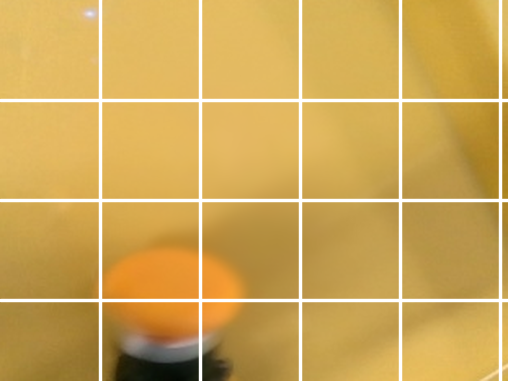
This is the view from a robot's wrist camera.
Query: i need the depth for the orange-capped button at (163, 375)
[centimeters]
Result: 15.5 cm
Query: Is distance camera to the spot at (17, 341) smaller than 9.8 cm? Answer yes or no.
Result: No
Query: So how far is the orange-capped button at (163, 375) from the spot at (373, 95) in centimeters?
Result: 10.1 cm
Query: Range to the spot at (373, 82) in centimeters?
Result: 19.3 cm
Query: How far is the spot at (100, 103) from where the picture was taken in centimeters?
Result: 17.5 cm
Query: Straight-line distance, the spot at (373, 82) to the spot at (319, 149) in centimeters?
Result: 2.4 cm
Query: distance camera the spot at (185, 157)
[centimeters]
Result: 18.6 cm
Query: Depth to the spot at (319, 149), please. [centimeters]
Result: 19.5 cm
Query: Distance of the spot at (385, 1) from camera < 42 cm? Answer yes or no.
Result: Yes
